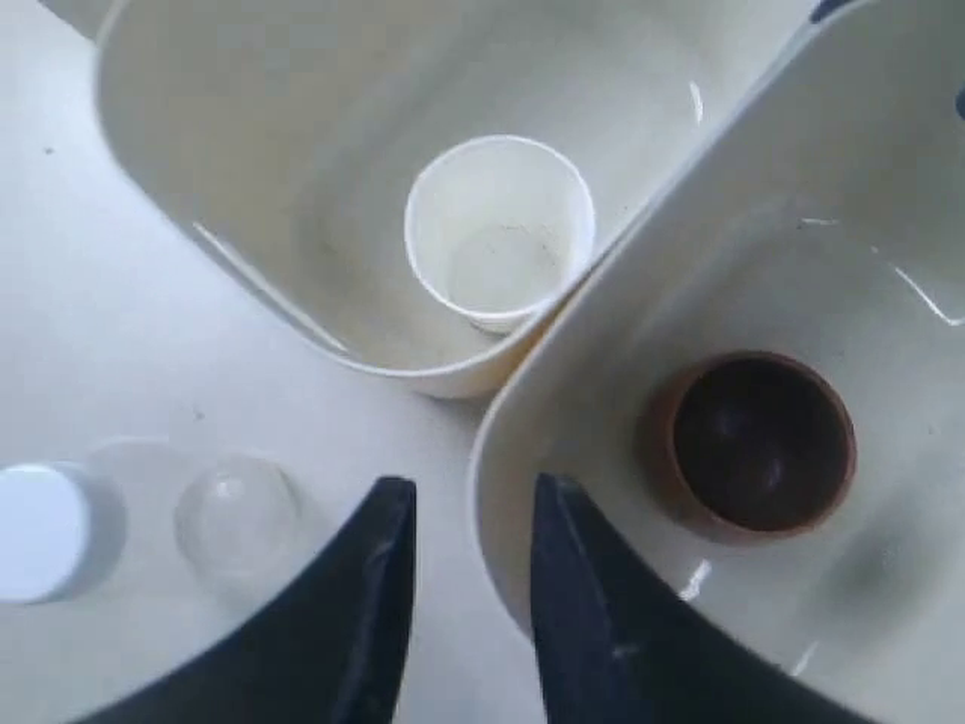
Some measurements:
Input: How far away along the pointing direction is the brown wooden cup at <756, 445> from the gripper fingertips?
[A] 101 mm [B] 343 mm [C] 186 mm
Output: C
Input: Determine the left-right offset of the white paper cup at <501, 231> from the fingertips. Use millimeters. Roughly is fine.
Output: right by 14 mm
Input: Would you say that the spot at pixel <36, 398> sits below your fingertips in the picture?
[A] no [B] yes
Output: A
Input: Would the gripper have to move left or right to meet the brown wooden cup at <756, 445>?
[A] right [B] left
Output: A
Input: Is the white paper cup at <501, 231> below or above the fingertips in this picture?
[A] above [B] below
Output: A
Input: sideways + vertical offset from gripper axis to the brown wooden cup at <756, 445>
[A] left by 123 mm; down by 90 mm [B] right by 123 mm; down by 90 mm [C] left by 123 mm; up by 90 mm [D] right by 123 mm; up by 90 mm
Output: B
